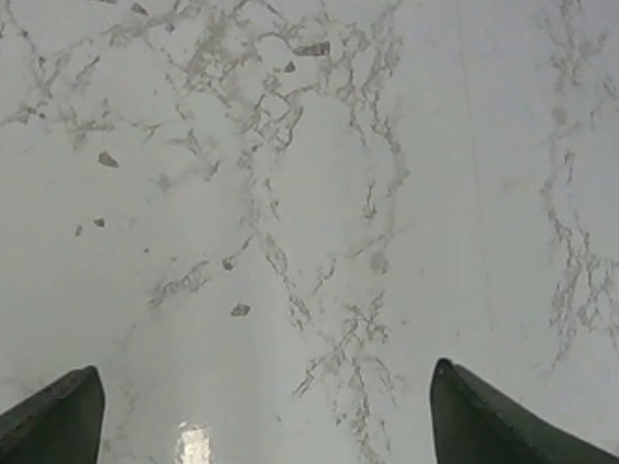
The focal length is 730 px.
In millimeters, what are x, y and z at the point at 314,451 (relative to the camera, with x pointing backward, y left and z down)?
(-388, -2, 119)

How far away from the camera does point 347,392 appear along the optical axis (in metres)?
0.406

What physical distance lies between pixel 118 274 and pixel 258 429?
0.109 meters

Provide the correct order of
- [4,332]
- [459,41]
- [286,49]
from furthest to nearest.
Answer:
[459,41] → [286,49] → [4,332]

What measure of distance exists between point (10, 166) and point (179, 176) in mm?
86

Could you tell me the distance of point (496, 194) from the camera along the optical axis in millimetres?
489

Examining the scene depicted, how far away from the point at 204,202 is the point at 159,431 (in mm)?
124

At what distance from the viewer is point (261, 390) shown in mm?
383

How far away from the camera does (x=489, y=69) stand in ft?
1.681

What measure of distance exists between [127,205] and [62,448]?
0.886 ft

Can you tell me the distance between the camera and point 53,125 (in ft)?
1.210

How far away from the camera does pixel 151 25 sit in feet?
1.336

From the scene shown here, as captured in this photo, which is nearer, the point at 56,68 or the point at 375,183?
the point at 56,68

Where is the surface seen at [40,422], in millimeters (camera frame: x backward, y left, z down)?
(-105, 40, 28)

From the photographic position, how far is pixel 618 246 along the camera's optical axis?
52.8 centimetres

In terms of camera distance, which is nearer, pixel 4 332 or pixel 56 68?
pixel 4 332

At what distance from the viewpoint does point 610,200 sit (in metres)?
0.535

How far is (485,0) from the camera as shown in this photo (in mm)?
526

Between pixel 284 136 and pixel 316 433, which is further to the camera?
pixel 284 136

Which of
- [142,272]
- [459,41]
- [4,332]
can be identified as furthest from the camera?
[459,41]

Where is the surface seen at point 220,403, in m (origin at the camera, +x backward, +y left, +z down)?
(-0.372, 0.046, 0.089)

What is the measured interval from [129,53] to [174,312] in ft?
0.467

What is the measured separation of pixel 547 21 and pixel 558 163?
108 millimetres
